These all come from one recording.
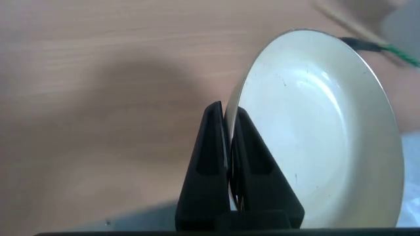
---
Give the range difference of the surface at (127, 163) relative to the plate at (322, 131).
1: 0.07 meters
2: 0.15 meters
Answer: 1
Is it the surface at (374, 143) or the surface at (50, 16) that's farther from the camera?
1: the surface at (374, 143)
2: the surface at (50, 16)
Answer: 2
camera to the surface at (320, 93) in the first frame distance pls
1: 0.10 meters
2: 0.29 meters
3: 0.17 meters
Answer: 3
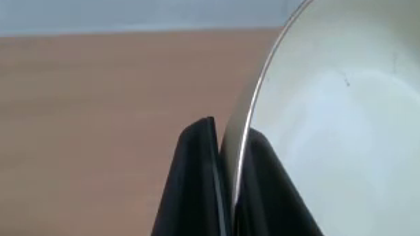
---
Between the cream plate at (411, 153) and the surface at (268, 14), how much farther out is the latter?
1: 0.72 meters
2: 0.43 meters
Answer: 1
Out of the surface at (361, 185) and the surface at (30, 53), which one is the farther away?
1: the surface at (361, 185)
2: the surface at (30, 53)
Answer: 2
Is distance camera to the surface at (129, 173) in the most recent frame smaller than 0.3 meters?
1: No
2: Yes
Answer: 1
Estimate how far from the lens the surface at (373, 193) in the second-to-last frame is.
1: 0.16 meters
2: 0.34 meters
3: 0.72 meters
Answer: 1
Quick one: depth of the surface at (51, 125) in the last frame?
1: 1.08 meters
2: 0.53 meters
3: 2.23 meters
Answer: 2
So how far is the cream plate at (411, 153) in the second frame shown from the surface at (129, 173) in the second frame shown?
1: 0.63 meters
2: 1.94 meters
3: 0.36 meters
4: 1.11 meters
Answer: 3
